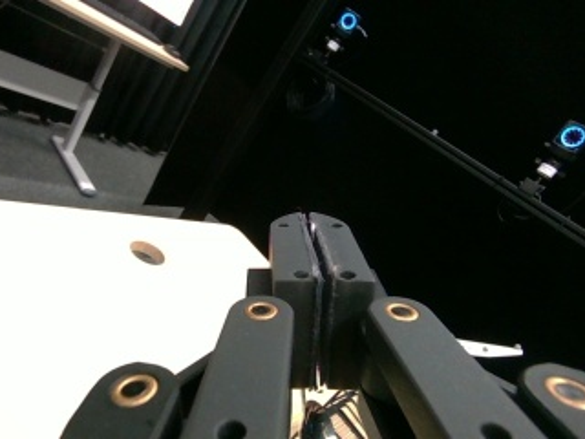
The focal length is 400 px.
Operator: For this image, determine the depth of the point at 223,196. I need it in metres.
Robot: 1.95 metres
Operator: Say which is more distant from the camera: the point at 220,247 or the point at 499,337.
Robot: The point at 499,337
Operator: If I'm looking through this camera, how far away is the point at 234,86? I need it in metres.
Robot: 1.60 metres
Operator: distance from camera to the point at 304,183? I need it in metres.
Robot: 1.68 metres
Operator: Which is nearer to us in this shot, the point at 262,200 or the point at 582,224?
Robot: The point at 582,224
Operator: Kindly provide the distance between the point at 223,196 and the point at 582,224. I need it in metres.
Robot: 1.40 metres
